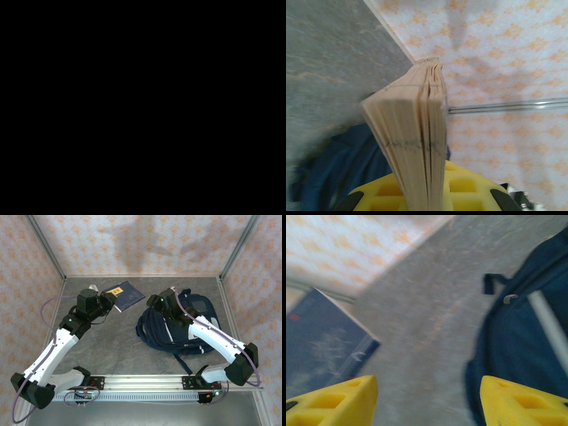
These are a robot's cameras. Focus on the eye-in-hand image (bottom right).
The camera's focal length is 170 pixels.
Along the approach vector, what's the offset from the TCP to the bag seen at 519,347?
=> around 8.2 cm
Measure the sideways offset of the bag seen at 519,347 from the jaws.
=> 9.6 cm to the right
